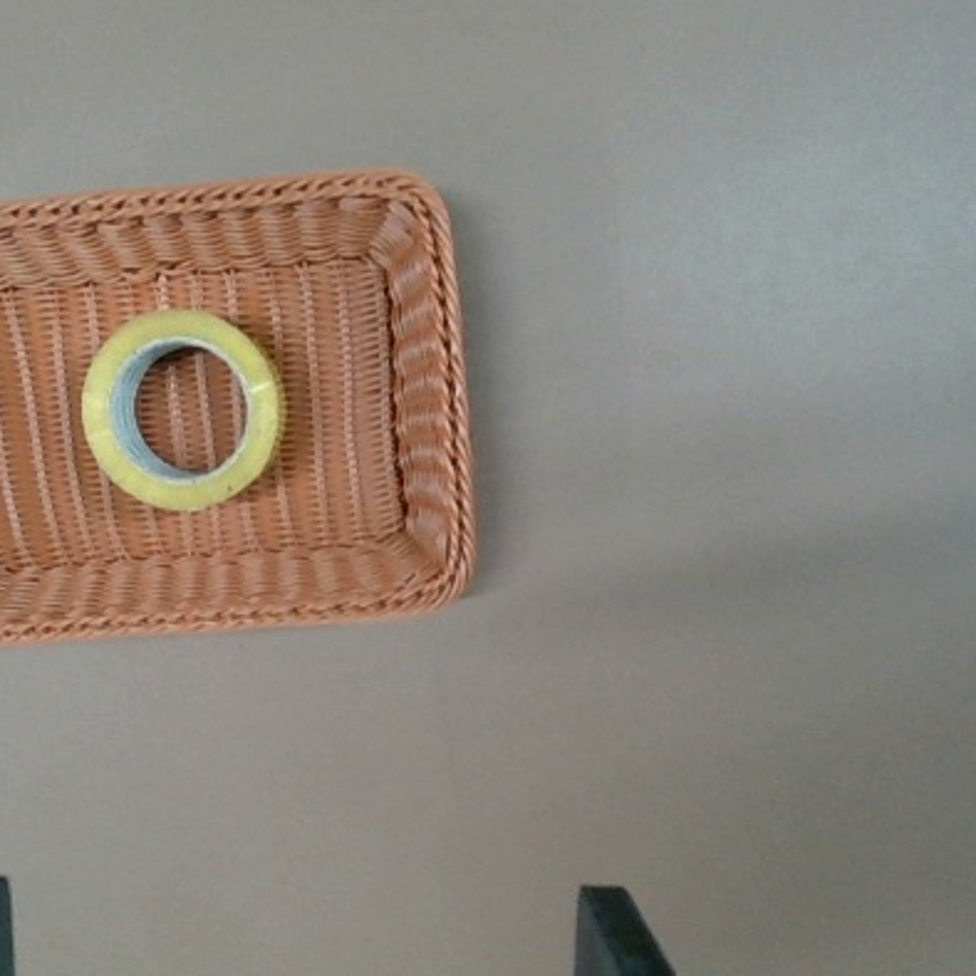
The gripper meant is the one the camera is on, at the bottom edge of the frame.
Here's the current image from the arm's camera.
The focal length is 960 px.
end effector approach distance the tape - 15.4 in
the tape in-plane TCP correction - left 5.0 in, up 5.5 in
